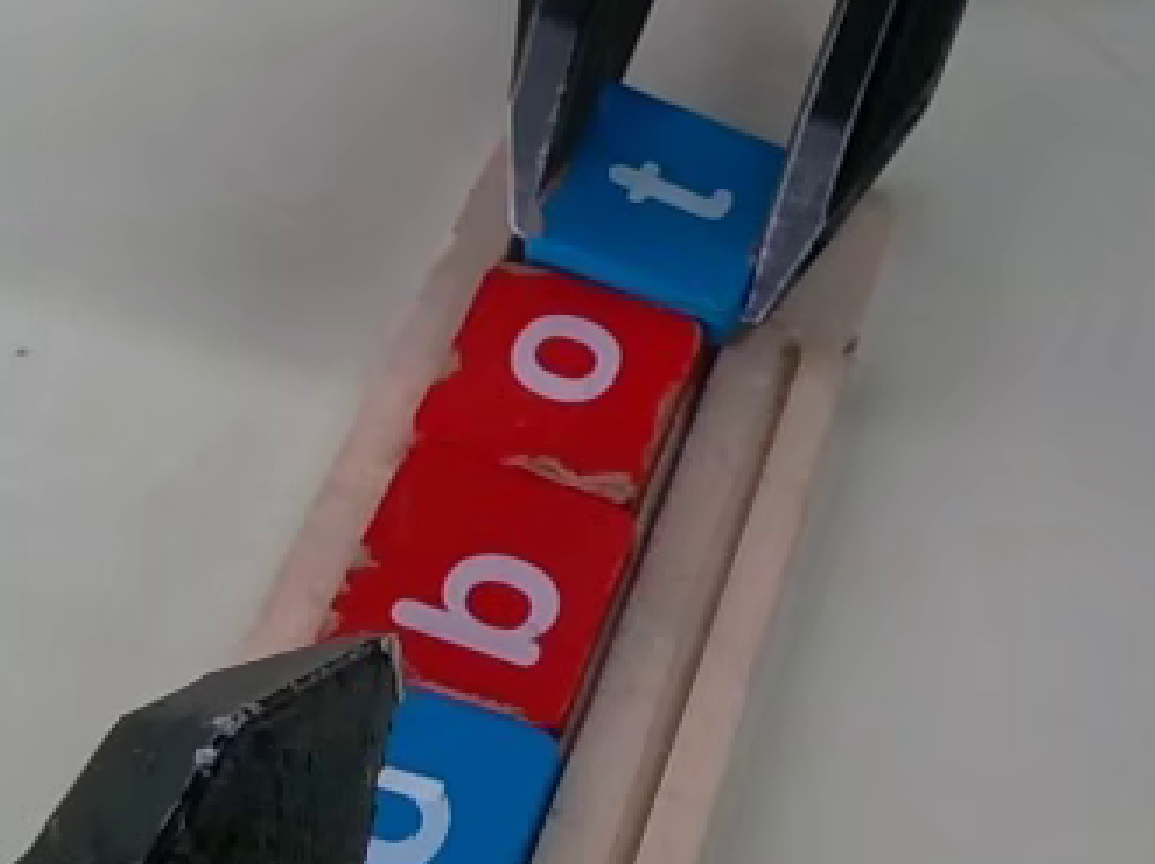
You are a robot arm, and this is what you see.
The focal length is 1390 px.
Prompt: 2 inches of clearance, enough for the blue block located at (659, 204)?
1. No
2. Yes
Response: 2

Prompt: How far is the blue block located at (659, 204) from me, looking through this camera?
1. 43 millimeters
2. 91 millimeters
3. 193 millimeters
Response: 3

